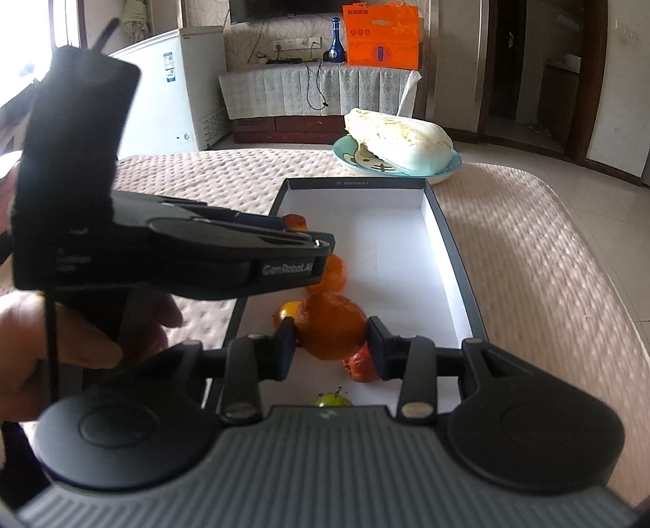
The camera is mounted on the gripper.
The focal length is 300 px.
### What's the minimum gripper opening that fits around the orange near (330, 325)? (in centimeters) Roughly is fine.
Approximately 3 centimeters.

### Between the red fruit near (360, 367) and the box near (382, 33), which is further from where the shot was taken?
The box is further away.

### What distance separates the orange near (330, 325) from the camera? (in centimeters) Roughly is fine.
13 centimeters from the camera.

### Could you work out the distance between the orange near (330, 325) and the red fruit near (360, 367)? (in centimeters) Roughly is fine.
That's roughly 7 centimeters.

